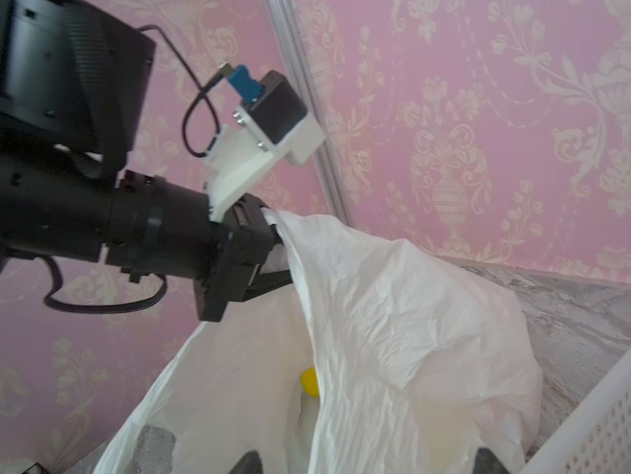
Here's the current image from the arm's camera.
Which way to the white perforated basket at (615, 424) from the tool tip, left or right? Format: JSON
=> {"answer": "right"}
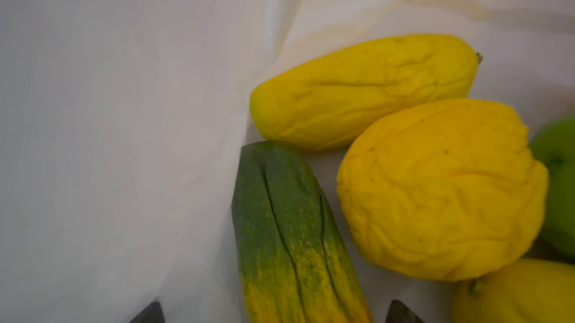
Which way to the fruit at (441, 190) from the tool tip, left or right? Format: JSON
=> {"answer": "right"}
